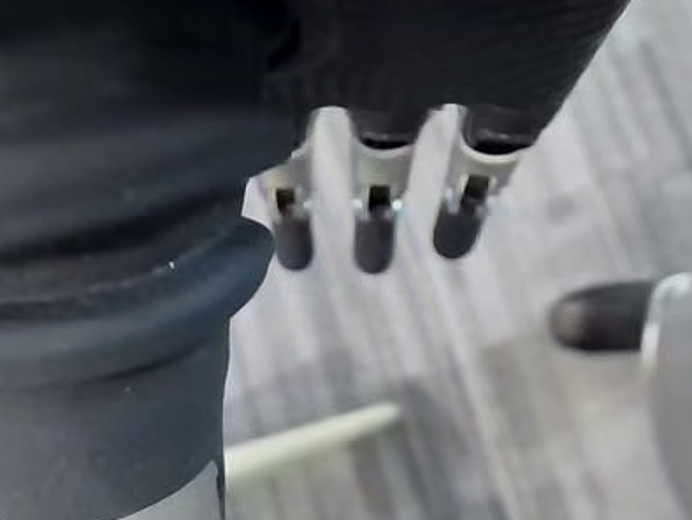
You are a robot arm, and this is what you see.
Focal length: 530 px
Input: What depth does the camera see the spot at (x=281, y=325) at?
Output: about 76.2 centimetres
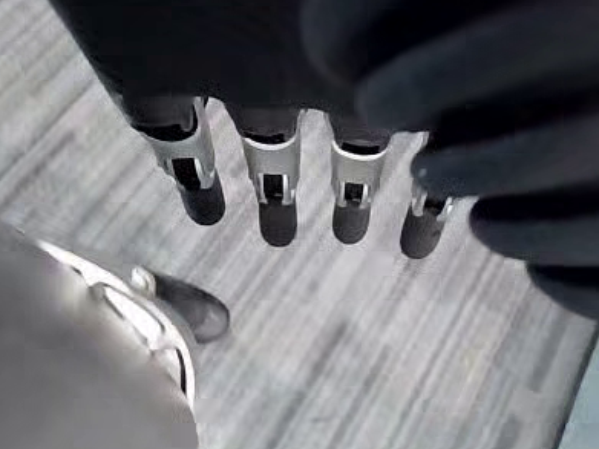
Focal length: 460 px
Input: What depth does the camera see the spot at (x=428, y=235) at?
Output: about 16.0 centimetres
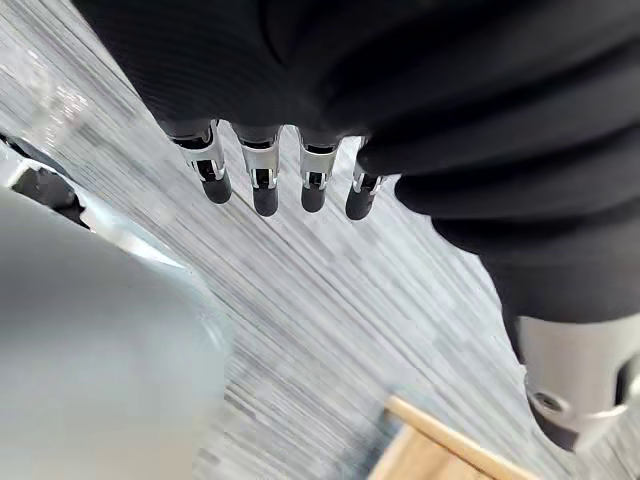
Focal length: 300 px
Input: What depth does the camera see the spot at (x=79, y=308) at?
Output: about 13.3 centimetres
